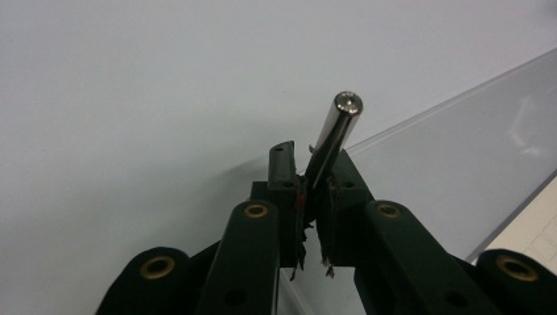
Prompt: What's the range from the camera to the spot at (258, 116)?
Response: The distance between the camera and the spot at (258, 116) comes out to 141 mm.

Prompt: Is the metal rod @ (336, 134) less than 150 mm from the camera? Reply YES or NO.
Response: YES

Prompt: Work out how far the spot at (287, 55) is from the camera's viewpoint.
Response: Measured from the camera, the spot at (287, 55) is 166 mm away.

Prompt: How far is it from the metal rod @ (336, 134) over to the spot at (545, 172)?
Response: The estimated distance from the spot at (545, 172) to the metal rod @ (336, 134) is 141 mm.

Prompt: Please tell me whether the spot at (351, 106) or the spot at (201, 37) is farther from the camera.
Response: In terms of distance to the camera, between the spot at (351, 106) and the spot at (201, 37) the larger belongs to the spot at (201, 37).

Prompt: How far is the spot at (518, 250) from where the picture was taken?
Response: In camera coordinates, the spot at (518, 250) has a depth of 121 mm.

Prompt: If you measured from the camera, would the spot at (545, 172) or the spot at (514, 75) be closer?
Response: Of the spot at (514, 75) and the spot at (545, 172), the one nearer the lens is the spot at (545, 172).

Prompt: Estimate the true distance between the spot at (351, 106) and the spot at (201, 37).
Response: The spot at (351, 106) and the spot at (201, 37) are 129 mm apart.

